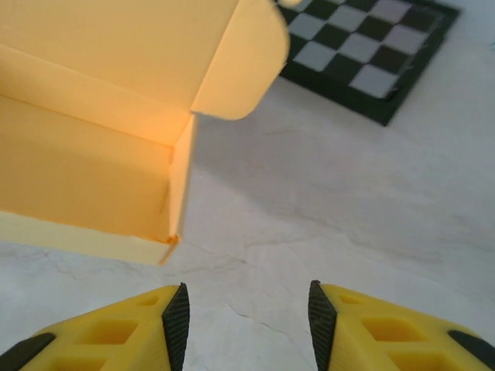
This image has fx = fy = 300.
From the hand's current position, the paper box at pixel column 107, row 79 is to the left.
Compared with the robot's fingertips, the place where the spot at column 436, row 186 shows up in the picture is higher.
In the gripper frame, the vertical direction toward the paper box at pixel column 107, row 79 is up.
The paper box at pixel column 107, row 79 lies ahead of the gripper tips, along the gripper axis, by 14 centimetres.
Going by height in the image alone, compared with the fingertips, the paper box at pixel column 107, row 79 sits higher.
